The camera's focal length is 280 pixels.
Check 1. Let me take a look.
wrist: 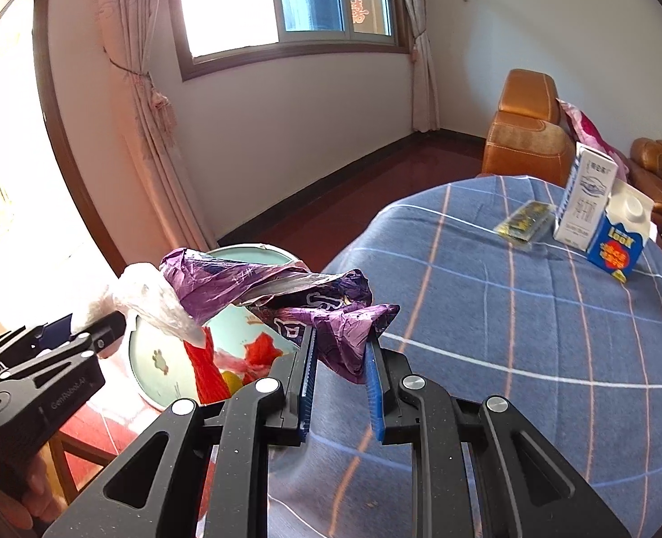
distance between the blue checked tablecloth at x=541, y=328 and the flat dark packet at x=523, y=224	14 cm
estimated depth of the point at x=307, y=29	114 cm
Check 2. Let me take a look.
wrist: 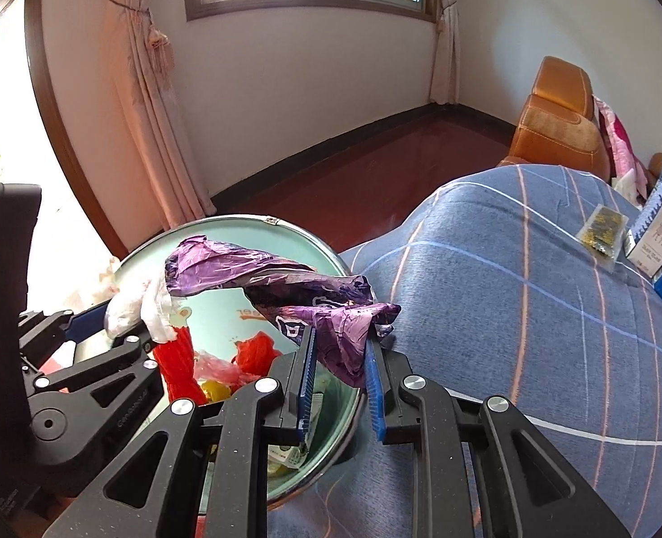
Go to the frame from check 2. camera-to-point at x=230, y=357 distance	34 cm
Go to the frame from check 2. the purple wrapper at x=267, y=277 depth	14 cm
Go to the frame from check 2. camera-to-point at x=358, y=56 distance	119 cm
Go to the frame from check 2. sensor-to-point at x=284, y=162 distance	129 cm
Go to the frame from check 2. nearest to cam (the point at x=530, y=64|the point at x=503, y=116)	The point at x=530, y=64
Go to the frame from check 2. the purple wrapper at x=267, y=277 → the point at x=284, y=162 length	129 cm
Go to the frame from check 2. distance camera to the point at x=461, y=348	13 cm
